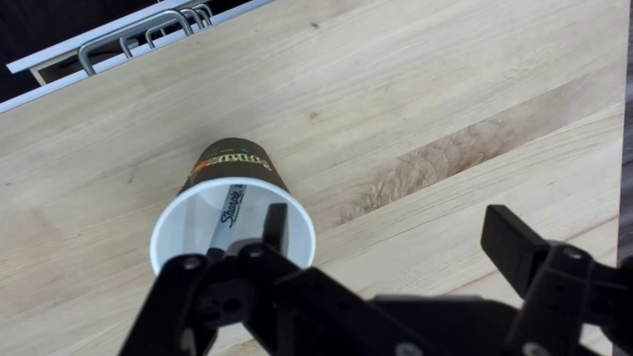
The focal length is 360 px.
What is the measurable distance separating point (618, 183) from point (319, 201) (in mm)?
332

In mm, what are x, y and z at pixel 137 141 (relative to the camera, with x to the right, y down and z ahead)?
(-135, -28, 270)

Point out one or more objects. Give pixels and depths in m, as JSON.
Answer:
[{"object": "cup", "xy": [197, 212], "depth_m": 0.267}]

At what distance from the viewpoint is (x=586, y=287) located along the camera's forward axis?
3.67 inches

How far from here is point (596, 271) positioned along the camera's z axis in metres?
0.111

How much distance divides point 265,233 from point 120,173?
0.200 metres

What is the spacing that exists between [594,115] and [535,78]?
8.5cm

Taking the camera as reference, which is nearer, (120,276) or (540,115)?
(120,276)

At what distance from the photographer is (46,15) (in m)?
0.972

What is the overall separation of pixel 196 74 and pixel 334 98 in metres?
0.104

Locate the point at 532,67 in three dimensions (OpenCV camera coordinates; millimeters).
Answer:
(184, -97, 313)

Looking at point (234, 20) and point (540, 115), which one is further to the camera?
point (540, 115)

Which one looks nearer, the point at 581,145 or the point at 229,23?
the point at 229,23

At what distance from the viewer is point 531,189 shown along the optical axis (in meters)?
0.371

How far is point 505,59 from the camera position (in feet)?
0.998

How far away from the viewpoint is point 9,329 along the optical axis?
1.022ft

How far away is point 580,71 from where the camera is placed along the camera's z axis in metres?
0.325

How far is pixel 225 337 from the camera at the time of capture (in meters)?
0.367
